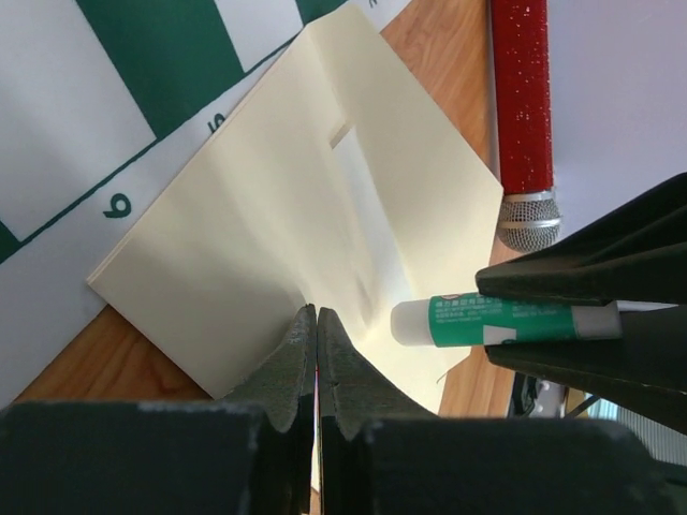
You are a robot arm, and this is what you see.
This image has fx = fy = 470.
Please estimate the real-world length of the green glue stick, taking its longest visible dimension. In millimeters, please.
75 mm end to end.
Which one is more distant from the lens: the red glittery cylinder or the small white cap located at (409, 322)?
The more distant is the red glittery cylinder.
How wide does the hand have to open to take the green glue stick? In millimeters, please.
roughly 15 mm
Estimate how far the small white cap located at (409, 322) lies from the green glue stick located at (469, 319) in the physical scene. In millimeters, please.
About 23 mm, straight-line.
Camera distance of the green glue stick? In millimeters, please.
The green glue stick sits about 162 mm away.
